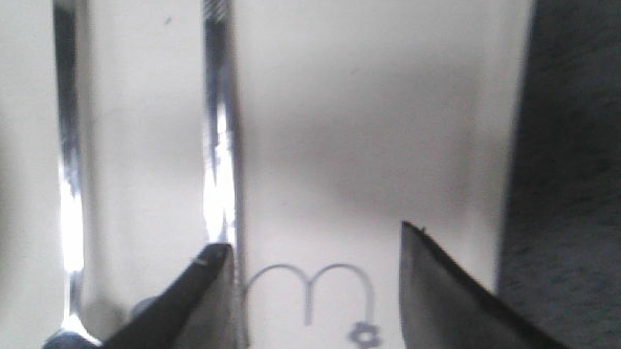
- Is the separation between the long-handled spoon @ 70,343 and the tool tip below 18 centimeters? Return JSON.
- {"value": true}
